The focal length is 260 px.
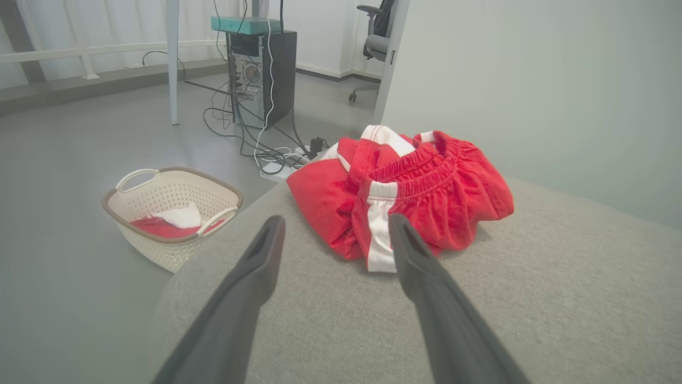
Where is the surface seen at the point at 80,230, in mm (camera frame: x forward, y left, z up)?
(731, 748, -135)

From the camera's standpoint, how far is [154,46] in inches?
71.25

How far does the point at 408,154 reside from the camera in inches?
10.21

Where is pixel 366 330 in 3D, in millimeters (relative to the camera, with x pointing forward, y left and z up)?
(207, -22, -116)

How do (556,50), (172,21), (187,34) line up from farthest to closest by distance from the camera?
(187,34), (172,21), (556,50)

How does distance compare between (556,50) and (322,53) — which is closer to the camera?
(556,50)

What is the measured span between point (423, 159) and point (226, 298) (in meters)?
0.228

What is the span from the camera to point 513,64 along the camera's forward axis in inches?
24.01

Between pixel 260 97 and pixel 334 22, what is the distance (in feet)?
4.624

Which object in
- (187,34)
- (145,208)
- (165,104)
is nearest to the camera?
(145,208)

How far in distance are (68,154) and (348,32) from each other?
213.4 cm

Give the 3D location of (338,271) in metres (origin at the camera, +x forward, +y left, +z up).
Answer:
(0.247, 0.000, -0.083)

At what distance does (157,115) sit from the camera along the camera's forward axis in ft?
4.759

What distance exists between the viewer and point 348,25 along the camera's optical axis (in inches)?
88.61

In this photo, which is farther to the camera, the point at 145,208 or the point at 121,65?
the point at 121,65

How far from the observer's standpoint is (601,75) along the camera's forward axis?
546mm

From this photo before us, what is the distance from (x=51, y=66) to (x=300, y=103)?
1.439 metres

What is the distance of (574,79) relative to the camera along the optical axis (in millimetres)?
571

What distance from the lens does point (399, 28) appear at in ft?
2.238

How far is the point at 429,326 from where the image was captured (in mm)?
65

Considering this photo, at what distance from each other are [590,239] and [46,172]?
1.538 metres

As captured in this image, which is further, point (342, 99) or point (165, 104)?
point (342, 99)

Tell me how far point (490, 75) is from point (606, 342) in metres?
0.614
